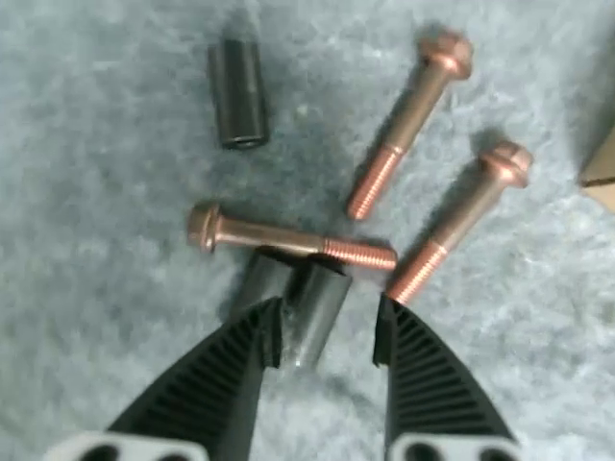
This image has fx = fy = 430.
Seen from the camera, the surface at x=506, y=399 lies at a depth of 16.4 centimeters.
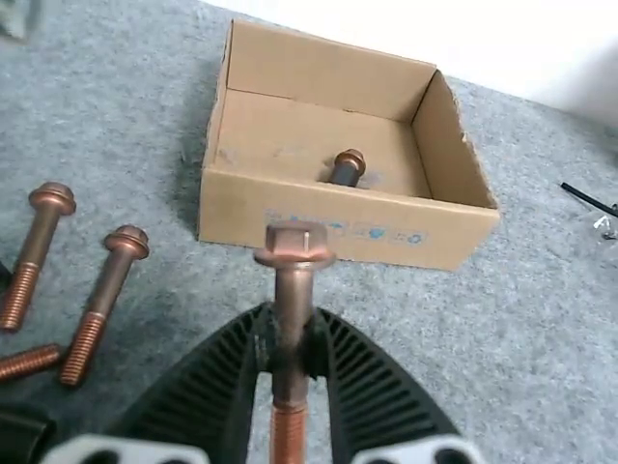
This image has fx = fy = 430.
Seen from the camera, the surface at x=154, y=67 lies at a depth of 31.7 centimeters.
